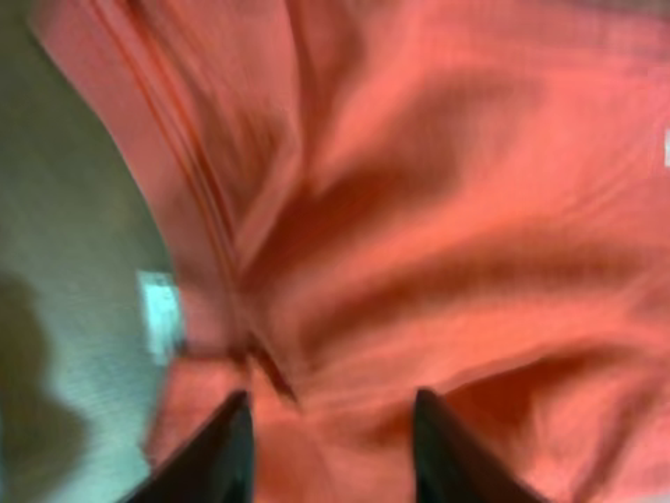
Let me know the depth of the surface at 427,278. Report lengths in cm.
17.3 cm from the camera.
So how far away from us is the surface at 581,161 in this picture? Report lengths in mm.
Estimated at 161 mm.
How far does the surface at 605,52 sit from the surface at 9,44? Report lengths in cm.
Looks like 17.6 cm.
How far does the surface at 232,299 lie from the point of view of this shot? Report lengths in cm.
16.2 cm or so.
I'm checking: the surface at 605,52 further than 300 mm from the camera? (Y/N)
N
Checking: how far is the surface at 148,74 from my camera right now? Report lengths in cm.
Close to 12.6 cm.
